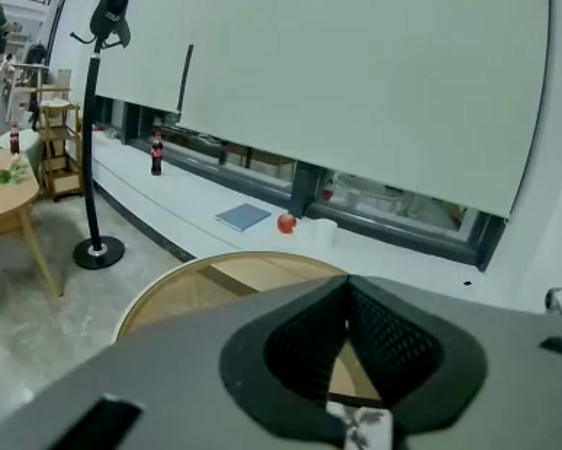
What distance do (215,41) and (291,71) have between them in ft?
1.710

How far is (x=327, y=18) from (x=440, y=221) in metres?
1.097

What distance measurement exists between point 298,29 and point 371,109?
0.488 metres

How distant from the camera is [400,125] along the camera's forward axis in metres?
0.661

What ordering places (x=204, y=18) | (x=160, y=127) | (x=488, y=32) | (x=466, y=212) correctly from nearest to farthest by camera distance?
(x=488, y=32), (x=466, y=212), (x=204, y=18), (x=160, y=127)

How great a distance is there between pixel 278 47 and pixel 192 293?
97.8 cm

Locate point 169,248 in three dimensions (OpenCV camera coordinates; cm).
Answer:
(-65.7, 15.6, 133.3)

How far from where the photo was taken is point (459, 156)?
23.33 inches

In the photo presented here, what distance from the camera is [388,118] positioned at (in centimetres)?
67.2

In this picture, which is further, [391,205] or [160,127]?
[160,127]

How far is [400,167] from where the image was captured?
28.33 inches

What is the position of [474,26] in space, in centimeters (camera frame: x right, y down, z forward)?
(66.0, -69.8, 37.1)

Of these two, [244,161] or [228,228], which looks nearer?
[228,228]

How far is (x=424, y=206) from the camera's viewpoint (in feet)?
3.036

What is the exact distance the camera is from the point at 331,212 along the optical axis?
107.3 cm

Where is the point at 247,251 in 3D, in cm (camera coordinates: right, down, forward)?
(-10.2, 8.3, 71.1)

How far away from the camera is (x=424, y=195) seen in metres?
0.714

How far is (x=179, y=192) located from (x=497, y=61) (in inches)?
61.24

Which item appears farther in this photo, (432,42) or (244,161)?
(244,161)

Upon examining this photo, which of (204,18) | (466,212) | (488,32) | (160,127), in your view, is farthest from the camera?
(160,127)

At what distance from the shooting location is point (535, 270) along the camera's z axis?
43.3 centimetres

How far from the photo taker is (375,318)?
0.085 m

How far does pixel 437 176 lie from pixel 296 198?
0.631 metres
